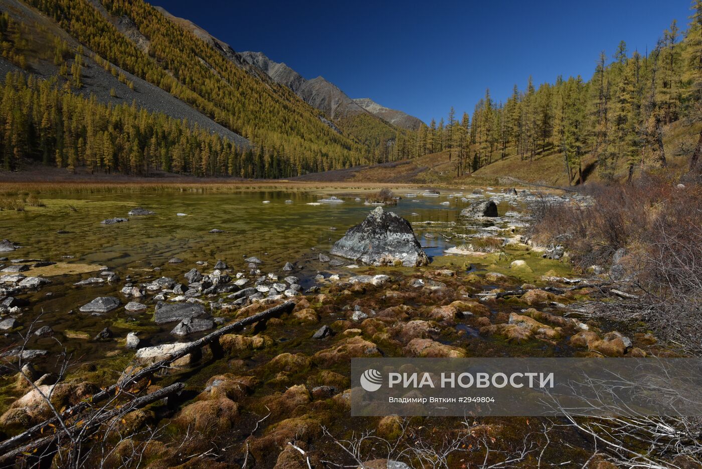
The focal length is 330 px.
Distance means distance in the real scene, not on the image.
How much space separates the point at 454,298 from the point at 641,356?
3.76 meters

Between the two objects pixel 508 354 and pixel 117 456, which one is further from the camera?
pixel 508 354

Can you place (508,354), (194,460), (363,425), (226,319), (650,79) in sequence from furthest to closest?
(650,79) → (226,319) → (508,354) → (363,425) → (194,460)

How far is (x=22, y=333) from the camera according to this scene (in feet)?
20.3

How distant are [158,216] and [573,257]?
85.6 ft

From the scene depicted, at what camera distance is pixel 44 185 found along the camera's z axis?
5109 centimetres

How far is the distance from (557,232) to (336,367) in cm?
1325

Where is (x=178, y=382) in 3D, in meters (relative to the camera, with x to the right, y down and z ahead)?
(-2.39, 2.06, 4.52)

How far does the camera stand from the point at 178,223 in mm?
21469

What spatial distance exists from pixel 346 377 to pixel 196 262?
29.8ft

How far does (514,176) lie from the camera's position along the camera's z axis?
71.8m

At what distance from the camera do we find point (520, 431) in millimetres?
3676

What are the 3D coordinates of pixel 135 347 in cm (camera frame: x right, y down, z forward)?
(-392, 205, 591)

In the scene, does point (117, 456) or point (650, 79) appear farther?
point (650, 79)

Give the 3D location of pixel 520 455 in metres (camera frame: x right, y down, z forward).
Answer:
(1.75, 2.27, 3.35)

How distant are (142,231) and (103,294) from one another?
426 inches

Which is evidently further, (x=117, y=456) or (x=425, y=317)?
(x=425, y=317)

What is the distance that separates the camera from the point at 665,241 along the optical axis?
5023 mm

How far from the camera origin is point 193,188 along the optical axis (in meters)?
65.7

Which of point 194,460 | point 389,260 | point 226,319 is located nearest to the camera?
point 194,460

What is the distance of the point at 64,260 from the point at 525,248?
18186mm

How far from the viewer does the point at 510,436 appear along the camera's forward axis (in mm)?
3590

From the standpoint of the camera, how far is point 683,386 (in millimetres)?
3736
